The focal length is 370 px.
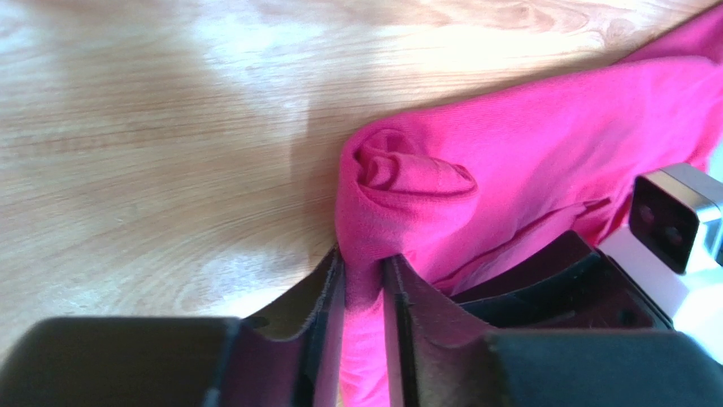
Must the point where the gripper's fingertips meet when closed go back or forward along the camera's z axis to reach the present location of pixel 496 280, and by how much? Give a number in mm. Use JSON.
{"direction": "forward", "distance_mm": 63}

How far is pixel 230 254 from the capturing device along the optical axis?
0.405 feet

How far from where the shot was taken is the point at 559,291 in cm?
20.2

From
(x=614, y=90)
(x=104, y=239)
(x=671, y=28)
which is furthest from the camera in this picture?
(x=671, y=28)

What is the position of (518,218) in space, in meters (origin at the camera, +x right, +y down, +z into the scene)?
(0.093, 0.007, 0.223)

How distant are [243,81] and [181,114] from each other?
0.69 inches

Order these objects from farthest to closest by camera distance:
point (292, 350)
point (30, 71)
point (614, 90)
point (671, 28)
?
point (671, 28), point (614, 90), point (30, 71), point (292, 350)

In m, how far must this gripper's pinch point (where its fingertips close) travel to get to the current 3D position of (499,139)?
0.08

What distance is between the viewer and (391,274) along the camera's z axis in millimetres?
113

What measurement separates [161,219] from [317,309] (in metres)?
0.06

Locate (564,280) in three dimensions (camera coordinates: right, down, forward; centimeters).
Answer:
(10.8, 4.0, 19.9)

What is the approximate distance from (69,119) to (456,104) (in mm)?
120

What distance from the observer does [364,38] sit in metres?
0.11

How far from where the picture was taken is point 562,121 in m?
0.18

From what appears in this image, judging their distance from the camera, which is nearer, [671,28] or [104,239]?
[104,239]

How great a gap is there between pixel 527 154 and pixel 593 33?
0.07 meters

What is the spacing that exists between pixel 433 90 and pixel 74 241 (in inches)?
4.75

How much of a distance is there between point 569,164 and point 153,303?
21.8cm

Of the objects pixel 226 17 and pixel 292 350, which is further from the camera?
pixel 226 17

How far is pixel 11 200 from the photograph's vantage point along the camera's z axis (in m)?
0.08

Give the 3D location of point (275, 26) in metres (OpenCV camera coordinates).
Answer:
(-0.023, -0.046, 0.093)

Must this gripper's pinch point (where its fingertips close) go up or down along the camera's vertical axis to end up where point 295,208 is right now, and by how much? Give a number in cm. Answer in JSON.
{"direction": "up", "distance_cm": 1.8}

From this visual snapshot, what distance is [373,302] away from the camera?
0.482 feet

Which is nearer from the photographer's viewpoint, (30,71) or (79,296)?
(30,71)

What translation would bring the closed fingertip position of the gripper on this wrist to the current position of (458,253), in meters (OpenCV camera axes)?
(0.052, 0.007, 0.057)

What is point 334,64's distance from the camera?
0.11 metres

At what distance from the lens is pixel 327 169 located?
128 mm
